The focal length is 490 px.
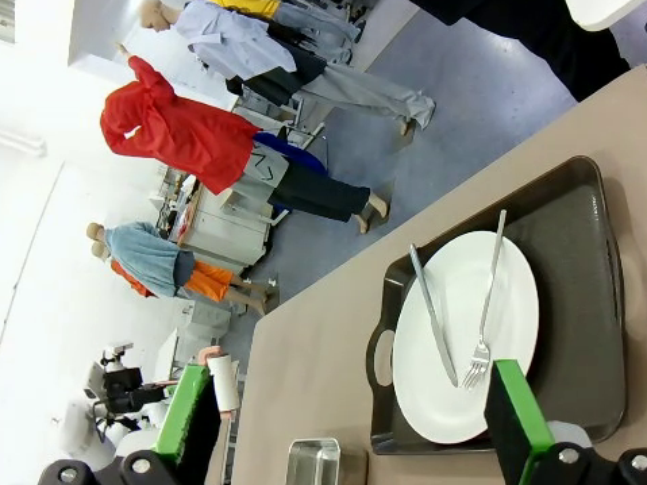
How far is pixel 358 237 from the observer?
2991 mm

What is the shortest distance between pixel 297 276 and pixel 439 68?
1879mm

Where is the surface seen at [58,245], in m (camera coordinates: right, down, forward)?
(-2.803, 0.025, 4.674)

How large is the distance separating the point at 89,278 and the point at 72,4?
9.039ft

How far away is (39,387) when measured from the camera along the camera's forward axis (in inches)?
162.93

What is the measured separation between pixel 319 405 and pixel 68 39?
427.3cm

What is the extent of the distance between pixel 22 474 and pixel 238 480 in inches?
161.54

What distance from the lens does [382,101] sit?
258.3 cm

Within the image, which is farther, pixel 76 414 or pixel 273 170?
pixel 273 170

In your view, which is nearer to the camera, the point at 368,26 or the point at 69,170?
the point at 368,26

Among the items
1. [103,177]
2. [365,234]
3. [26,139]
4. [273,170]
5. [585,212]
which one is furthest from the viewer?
[103,177]

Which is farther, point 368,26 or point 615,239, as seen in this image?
point 368,26

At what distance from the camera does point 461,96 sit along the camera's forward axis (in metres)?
2.375

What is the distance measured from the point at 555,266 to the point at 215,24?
225.0 cm

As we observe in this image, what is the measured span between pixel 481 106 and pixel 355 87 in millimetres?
690

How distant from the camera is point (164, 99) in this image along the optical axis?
97.25 inches

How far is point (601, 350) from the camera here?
0.389 metres

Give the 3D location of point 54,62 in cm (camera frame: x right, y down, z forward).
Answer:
(-267.2, -174.8, 410.7)

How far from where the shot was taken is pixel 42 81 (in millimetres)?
4236

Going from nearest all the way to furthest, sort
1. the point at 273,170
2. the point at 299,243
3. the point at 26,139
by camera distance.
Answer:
the point at 273,170 → the point at 299,243 → the point at 26,139

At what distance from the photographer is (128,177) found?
5.355m

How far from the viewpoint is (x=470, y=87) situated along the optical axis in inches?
91.24

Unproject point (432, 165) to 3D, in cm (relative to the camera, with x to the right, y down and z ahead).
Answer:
(55.2, -39.3, 242.8)
